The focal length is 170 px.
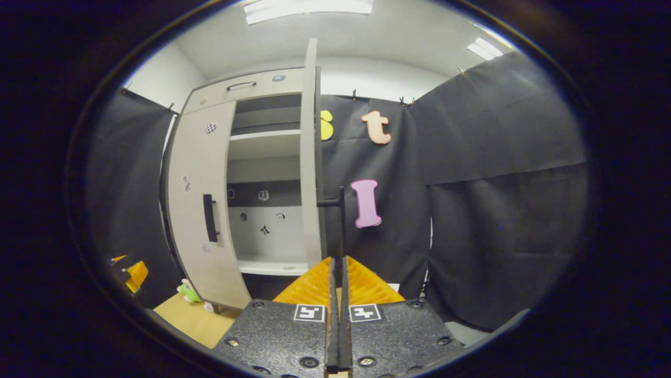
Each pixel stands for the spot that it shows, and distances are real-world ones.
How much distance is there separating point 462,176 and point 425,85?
1037 millimetres

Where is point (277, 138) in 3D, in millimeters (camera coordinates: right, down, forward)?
(-169, -176, 434)

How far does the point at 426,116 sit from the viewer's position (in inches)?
35.41

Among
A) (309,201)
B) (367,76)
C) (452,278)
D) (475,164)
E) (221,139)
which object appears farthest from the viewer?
(367,76)

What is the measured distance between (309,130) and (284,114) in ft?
1.636

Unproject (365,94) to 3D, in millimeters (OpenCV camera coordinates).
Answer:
(211, -825, 1026)

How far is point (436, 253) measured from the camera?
0.952 meters

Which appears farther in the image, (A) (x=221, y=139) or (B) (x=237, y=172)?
(B) (x=237, y=172)

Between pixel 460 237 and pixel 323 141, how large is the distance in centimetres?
107.5

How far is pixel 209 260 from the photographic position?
0.381 meters

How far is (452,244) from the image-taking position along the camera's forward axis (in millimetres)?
830

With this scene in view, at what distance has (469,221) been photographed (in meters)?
0.721

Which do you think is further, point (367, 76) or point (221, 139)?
point (367, 76)

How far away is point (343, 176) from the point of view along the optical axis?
96.9 cm

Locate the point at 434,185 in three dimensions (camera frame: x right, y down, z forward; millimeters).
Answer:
(628, -54, 948)

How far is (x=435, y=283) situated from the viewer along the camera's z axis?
3.086 feet

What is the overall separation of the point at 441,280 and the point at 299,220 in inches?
43.64

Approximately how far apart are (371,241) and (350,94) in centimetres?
115.1

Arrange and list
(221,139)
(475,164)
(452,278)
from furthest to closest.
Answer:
1. (452,278)
2. (475,164)
3. (221,139)

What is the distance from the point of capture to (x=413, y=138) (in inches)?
40.16

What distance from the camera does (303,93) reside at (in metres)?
0.175

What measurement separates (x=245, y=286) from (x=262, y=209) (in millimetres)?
398

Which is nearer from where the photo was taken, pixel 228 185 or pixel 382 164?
pixel 228 185
